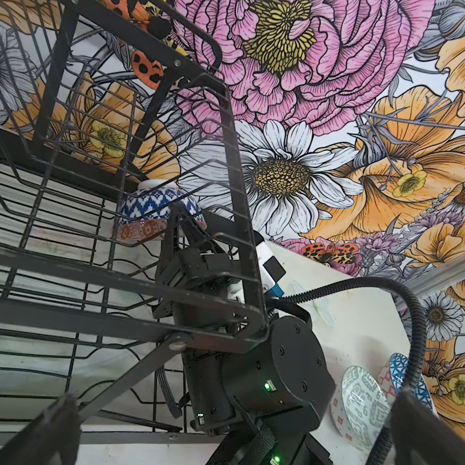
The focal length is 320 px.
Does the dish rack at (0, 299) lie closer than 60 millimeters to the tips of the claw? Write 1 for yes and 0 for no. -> 0
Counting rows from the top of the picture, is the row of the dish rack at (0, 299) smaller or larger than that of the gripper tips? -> smaller
